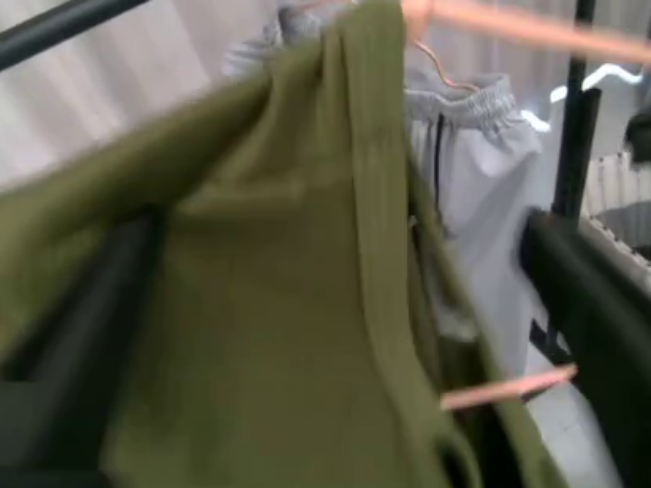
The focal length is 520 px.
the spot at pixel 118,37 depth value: 99.1 centimeters
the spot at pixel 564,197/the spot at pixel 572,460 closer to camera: the spot at pixel 564,197
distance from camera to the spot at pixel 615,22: 175.1 centimeters
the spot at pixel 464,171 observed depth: 53.4 centimeters
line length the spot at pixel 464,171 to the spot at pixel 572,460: 83.8 centimeters
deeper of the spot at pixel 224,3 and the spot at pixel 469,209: the spot at pixel 224,3
